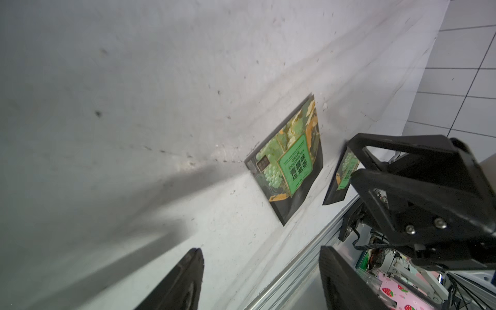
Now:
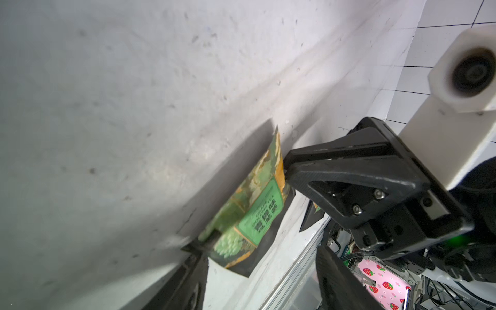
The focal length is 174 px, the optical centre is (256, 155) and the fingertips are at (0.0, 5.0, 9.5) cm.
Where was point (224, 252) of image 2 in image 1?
[269, 179]
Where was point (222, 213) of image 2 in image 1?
[270, 145]
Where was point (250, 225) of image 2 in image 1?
[288, 167]
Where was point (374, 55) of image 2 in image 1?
[394, 51]
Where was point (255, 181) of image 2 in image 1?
[291, 130]
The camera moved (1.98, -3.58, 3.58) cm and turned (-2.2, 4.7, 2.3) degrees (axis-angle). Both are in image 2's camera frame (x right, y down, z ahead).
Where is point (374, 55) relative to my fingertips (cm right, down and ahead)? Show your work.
Same point in image 1: (394, 51)
Lens distortion: small, but non-square pixels can throw off triangulation
Depth by eye ~ 20.1 cm
Right of the camera ~ 13.6 cm
Down from the camera ~ -10.9 cm
From the fingertips = (right, down, depth) - fingertips = (13.6, -10.9, 20.1) - (0.0, 5.0, 9.5) = (13.6, -15.9, 10.6) cm
Would the fingertips close on that exact spot? no
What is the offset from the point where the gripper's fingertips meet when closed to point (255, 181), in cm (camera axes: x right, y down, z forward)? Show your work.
Same point in image 1: (291, 130)
Lens distortion: small, but non-square pixels can throw off triangulation
Depth by eye ~ 9.8 cm
Right of the camera ~ -0.1 cm
Down from the camera ~ 1.3 cm
From the fingertips = (right, down, depth) - fingertips = (-0.1, 1.3, 9.8) - (0.0, 5.0, 9.5) = (-0.1, -3.7, 0.3) cm
Would the fingertips close on that exact spot? no
